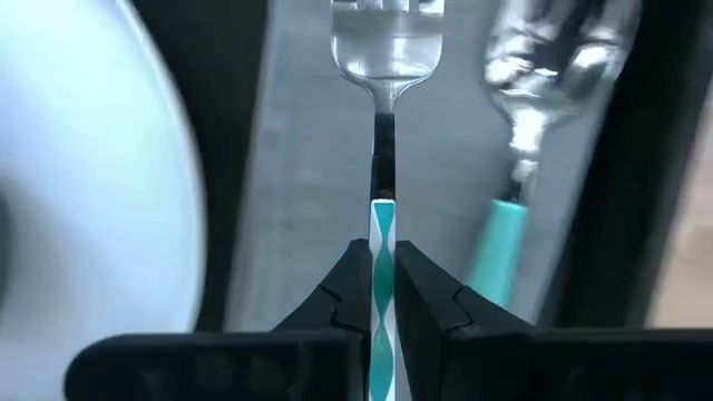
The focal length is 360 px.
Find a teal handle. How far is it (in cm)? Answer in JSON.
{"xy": [491, 280], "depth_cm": 13.3}
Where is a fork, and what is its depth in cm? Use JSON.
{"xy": [387, 31], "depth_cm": 9.2}
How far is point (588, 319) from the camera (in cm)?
13.7
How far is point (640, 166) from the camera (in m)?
0.119
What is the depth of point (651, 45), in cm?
11.4
